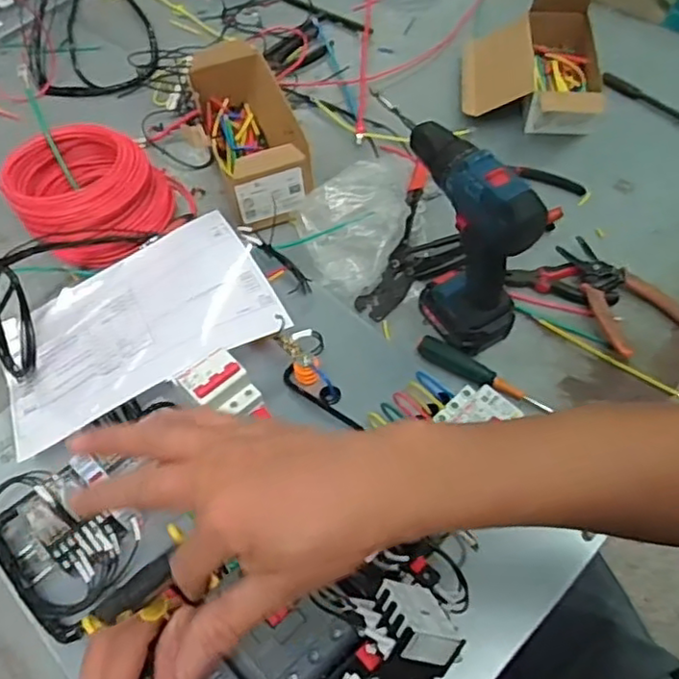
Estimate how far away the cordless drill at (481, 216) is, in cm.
65.3
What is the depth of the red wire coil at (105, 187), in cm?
80.6
